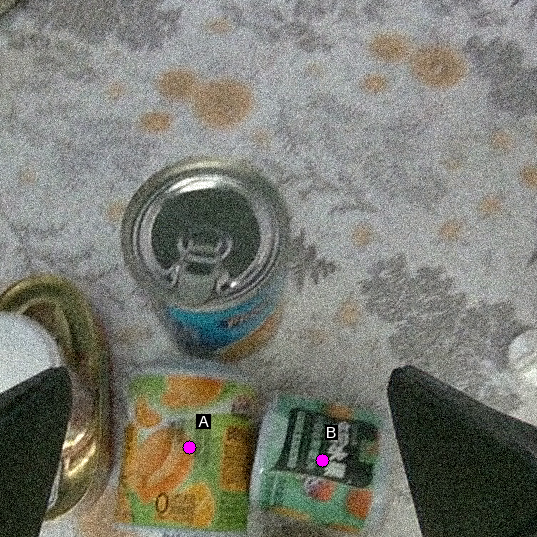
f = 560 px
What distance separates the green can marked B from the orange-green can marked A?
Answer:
68 millimetres
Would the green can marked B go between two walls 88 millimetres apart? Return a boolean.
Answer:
true
